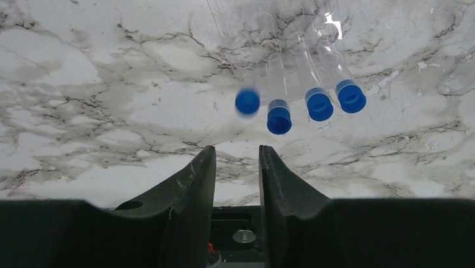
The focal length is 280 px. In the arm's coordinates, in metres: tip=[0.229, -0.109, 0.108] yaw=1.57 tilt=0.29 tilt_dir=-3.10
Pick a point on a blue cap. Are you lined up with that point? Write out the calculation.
Blue cap: at (351, 97)
Going straight down, the gripper lands at: (244, 74)
Error right in the image ≈ 0.058 m
Error up in the image ≈ 0.027 m, ignoring height (the point only appears below the landing spot because of the viewpoint)
Image right, in the arm's axes = (cos(yaw), sin(yaw)) = (cos(1.57), sin(1.57)) = (0.001, 1.000)
Image up, in the arm's axes = (-sin(yaw), cos(yaw)) = (-1.000, 0.001)
Move = error right × image right + error up × image up = 0.058 × (0.001, 1.000) + 0.027 × (-1.000, 0.001) = (-0.027, 0.058) m
Goal = tip + move = (0.229, -0.109) + (-0.027, 0.058) = (0.202, -0.051) m
Length of the move = √((-0.027)² + 0.058²) = 0.064 m
Lined up (within 0.02 m)? 0.064 ≥ 0.02, so no
